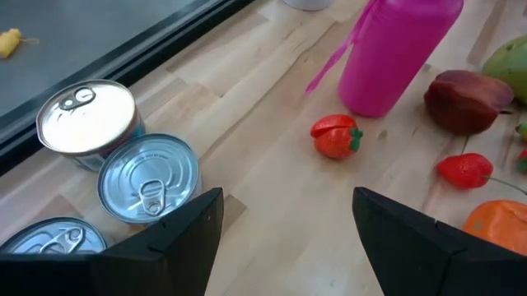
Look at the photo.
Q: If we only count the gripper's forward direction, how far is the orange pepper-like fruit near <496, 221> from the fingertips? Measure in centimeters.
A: 8.6 cm from the fingertips.
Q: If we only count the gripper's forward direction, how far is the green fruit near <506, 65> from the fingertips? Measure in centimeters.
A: 24.3 cm from the fingertips.
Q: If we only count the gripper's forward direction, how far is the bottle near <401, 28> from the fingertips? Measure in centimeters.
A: 14.3 cm from the fingertips.
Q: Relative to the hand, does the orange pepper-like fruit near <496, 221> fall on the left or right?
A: From what I can see, right.
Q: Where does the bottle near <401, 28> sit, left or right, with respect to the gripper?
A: That's right.
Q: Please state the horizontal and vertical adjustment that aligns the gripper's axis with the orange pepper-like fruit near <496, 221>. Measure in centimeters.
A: It's 17.8 cm right and 7.2 cm down in the gripper's frame.
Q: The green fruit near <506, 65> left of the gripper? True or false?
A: False.
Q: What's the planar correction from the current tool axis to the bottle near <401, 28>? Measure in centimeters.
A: In the gripper's frame, pointing the fingers straight at the bottle near <401, 28> calls for a shift of 10.1 cm right and 7.6 cm up.
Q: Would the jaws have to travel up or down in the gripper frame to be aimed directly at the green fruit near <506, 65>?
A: To aim directly at the green fruit near <506, 65>, the end effector must shift, in its own frame, up.
